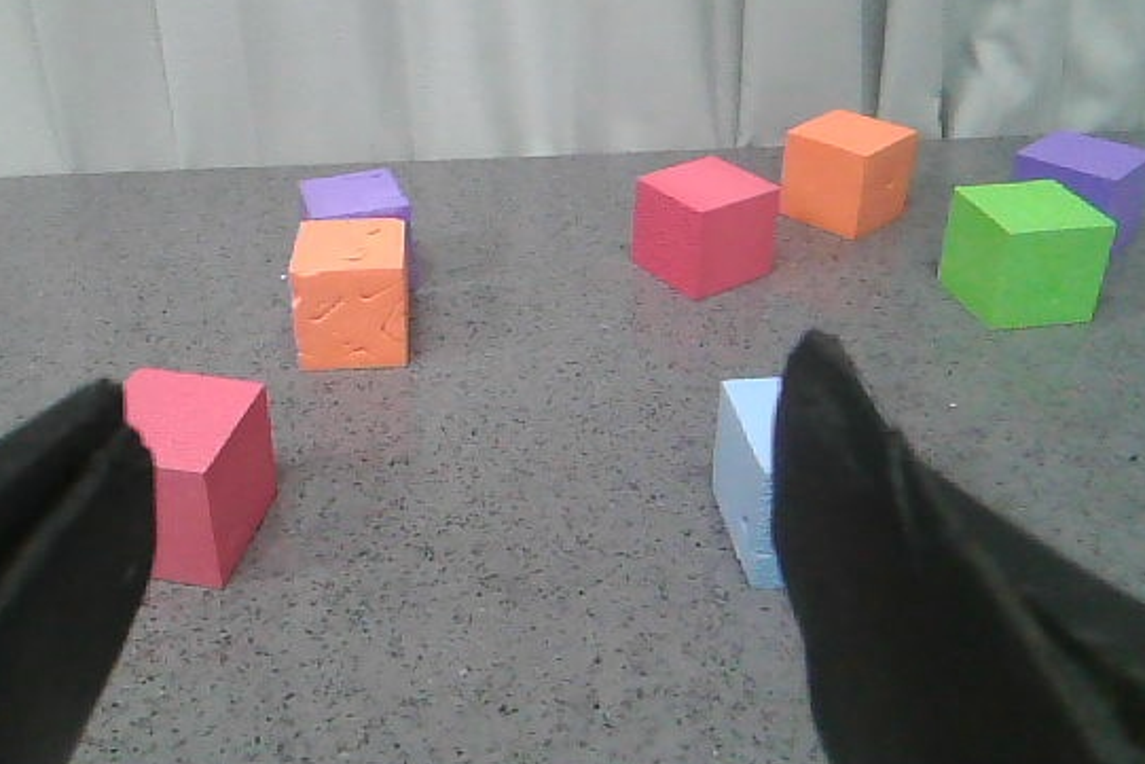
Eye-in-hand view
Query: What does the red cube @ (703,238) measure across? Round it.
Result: 9 centimetres
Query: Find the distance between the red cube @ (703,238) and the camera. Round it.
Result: 61 centimetres
